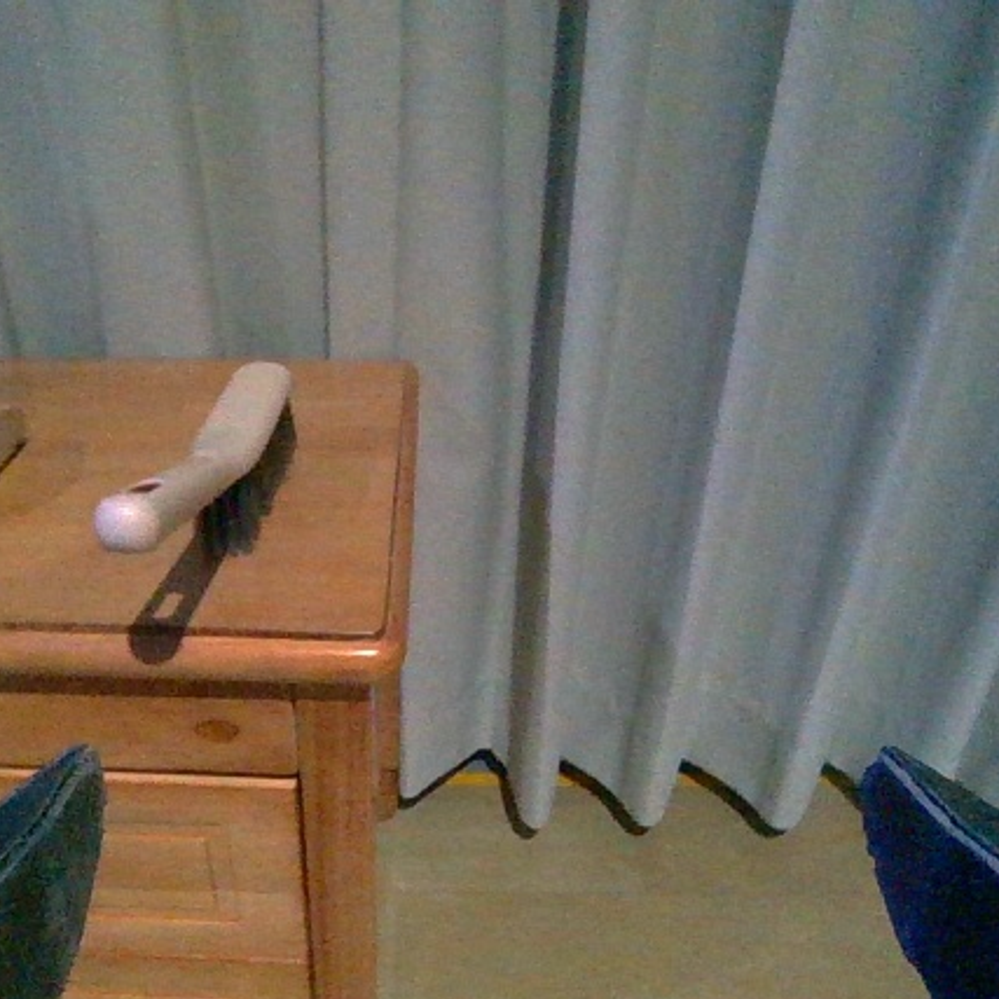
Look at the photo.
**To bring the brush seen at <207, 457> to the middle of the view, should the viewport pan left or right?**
left

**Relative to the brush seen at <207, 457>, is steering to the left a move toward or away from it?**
toward

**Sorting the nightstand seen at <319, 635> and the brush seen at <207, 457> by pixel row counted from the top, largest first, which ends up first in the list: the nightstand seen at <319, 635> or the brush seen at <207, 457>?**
the nightstand

